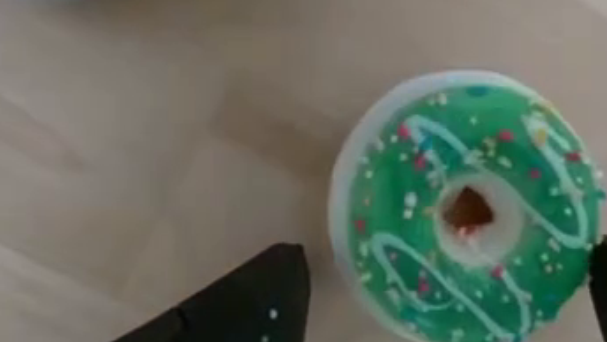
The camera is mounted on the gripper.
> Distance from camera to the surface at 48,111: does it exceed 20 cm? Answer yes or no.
no
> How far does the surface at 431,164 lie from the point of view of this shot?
It's about 9.0 cm away.
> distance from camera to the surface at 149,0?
10.6 cm.
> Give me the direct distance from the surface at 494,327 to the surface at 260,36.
Close to 6.6 cm.
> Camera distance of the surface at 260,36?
It's about 10.7 cm away.
